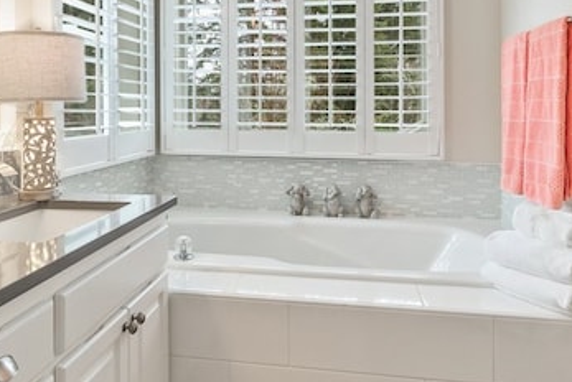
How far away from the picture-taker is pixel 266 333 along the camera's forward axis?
1.76m

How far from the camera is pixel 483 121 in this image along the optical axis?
9.05 ft

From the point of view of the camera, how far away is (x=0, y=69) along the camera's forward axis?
1.52m

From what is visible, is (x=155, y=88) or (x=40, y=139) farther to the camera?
(x=155, y=88)

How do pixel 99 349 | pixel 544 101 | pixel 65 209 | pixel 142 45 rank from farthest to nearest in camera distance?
pixel 142 45 > pixel 544 101 > pixel 65 209 > pixel 99 349

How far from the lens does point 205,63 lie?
2.87 m

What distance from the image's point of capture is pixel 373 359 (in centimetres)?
171

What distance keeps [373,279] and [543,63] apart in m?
1.09

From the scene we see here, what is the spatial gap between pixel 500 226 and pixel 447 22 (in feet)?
3.69

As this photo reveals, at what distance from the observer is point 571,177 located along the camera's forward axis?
1906mm

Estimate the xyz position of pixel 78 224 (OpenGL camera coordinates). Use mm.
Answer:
(-631, -97, -1558)

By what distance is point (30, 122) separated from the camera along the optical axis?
5.55 ft

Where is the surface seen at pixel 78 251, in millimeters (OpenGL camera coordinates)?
(-444, -124, -1102)

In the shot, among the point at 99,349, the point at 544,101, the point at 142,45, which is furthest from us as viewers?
the point at 142,45

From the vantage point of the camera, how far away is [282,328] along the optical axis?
1.75 m

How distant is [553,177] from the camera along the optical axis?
6.36ft

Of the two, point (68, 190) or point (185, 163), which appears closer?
point (68, 190)

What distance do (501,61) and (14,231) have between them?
7.61 feet

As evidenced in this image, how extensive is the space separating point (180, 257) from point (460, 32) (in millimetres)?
1882

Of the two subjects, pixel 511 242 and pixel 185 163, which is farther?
pixel 185 163

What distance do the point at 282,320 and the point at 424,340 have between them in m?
0.46

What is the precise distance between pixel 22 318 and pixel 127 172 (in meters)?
1.82

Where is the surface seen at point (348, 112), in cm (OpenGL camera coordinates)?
(34, 44, -277)
